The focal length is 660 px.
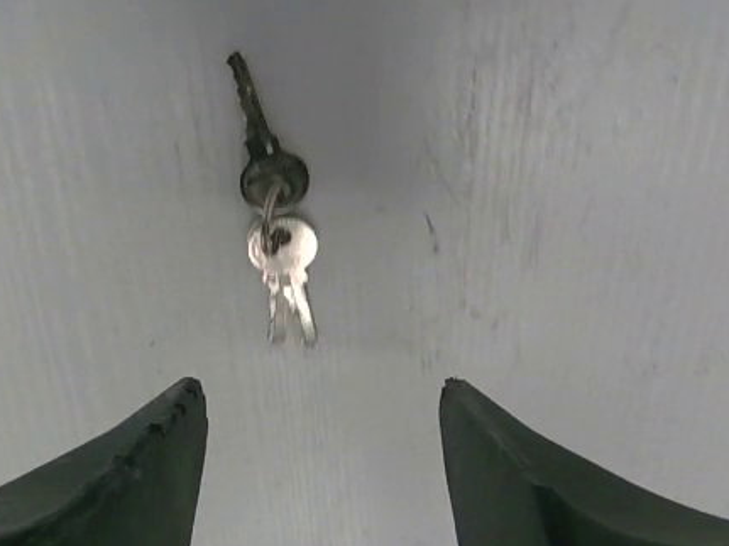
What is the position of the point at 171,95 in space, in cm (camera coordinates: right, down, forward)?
(-5.2, -4.8, 17.8)

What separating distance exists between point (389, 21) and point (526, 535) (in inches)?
5.21

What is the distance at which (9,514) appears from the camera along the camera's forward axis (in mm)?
69

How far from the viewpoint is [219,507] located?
235mm

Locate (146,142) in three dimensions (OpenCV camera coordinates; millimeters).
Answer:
(-61, -36, 182)

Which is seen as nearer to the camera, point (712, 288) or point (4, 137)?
point (4, 137)

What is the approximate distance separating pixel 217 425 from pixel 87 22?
12.9 cm

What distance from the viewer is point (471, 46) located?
175 millimetres

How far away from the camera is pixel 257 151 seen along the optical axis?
0.182 metres

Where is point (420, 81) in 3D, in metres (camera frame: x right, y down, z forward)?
(0.015, -0.050, 0.178)

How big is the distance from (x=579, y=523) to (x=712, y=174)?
0.152 m

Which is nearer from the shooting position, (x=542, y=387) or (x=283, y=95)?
(x=283, y=95)

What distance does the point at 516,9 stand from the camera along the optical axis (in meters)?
0.172

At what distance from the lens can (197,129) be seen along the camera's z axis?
18.1 cm

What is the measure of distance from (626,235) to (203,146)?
12.4 centimetres

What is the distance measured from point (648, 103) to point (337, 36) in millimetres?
85

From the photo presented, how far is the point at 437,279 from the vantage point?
0.201 metres

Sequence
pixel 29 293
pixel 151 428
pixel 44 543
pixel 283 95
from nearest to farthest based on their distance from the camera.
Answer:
pixel 44 543 < pixel 151 428 < pixel 283 95 < pixel 29 293

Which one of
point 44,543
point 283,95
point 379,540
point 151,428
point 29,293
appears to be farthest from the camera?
point 379,540

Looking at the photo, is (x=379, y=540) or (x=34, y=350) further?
(x=379, y=540)

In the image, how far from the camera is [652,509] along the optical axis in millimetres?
77

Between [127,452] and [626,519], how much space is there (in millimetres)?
68

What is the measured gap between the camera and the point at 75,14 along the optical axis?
169 millimetres
